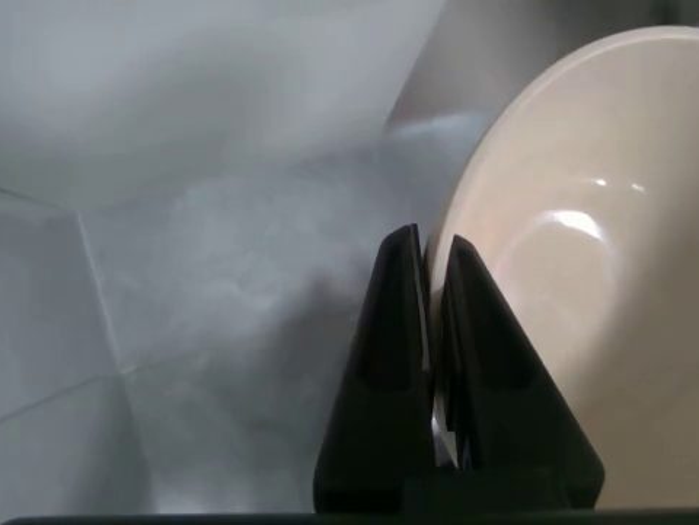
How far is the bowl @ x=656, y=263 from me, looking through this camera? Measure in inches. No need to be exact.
6 inches

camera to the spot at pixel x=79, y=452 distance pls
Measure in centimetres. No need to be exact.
60 centimetres

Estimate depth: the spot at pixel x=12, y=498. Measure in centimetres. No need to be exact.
48 centimetres

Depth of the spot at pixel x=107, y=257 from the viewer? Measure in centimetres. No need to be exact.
71 centimetres

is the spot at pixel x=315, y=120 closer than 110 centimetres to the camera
yep

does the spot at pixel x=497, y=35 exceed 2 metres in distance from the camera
nope

